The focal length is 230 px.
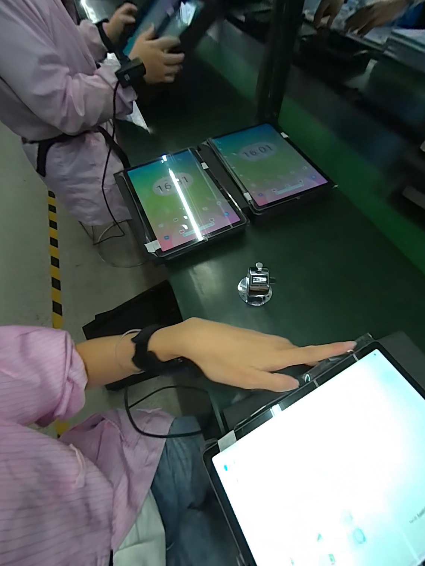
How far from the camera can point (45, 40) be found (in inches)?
21.39

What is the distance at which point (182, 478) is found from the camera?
1.324 feet

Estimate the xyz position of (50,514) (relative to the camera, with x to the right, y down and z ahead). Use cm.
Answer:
(-13.6, 19.4, 19.1)

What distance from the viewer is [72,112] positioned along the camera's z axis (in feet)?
1.949

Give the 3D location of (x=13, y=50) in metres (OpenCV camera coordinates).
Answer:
(-0.448, -0.525, 0.514)

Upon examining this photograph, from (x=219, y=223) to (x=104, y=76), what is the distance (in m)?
0.555

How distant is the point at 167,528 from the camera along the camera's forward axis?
0.351 meters

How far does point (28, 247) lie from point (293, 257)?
1.788m

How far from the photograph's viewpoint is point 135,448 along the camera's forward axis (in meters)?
0.403

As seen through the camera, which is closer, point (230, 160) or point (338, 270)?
point (338, 270)

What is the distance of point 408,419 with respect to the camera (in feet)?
0.822

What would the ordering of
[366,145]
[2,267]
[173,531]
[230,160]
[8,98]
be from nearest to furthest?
1. [173,531]
2. [230,160]
3. [8,98]
4. [366,145]
5. [2,267]

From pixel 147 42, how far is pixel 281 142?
460 mm

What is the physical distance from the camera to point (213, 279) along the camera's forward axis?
15.57 inches

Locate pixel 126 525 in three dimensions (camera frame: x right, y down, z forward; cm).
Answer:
(-11.3, 32.1, 30.0)

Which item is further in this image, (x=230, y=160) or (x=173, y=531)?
(x=230, y=160)

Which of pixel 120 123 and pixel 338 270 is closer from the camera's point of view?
pixel 338 270

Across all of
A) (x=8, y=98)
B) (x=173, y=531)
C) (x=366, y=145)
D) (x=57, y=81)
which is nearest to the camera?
(x=173, y=531)

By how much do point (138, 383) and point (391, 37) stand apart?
1.843 m

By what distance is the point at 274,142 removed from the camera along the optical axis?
0.514 m

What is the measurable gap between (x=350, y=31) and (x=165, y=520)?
1642 mm

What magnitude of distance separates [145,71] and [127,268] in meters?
0.939

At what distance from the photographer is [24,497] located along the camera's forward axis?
0.596 ft
